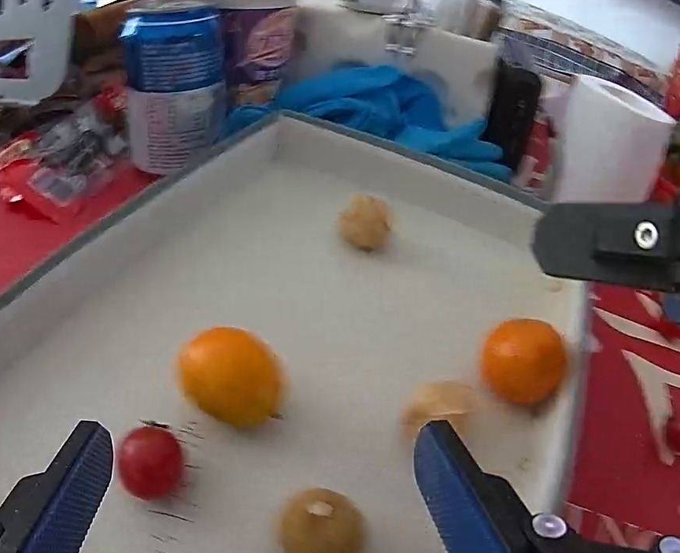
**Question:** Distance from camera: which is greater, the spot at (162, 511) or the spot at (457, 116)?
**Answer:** The spot at (457, 116).

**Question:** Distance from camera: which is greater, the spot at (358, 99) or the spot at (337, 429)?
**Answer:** The spot at (358, 99).

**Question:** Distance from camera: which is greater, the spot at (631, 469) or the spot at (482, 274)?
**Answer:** The spot at (482, 274).

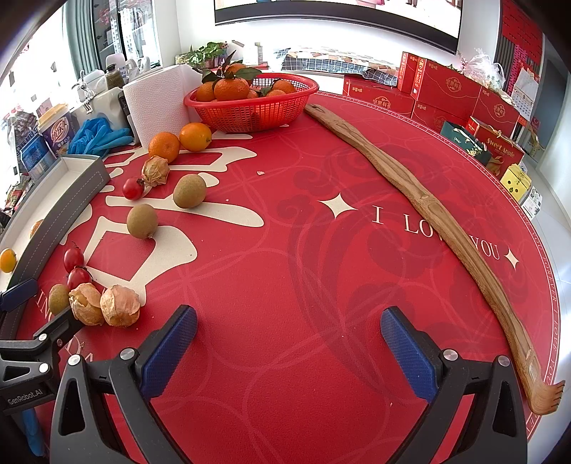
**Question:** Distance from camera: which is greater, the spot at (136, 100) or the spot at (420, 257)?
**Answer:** The spot at (136, 100).

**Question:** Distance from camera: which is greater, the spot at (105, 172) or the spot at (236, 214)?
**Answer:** The spot at (105, 172).

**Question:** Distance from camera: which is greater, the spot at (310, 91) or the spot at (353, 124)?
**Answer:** The spot at (353, 124).

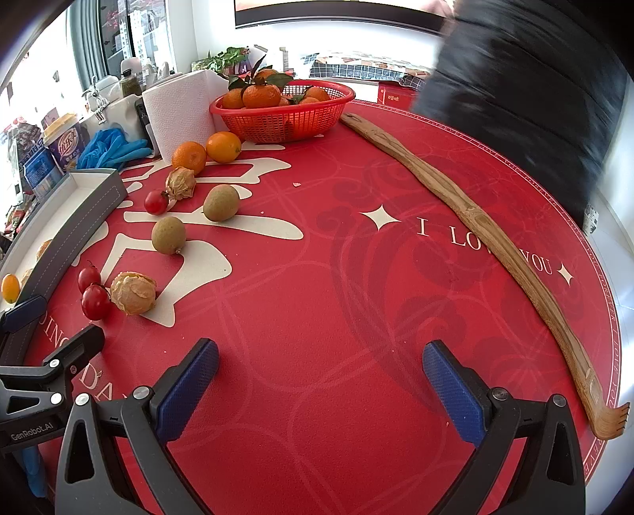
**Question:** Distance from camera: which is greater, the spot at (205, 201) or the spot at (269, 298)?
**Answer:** The spot at (205, 201).

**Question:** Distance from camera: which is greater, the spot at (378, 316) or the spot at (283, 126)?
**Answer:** The spot at (283, 126).

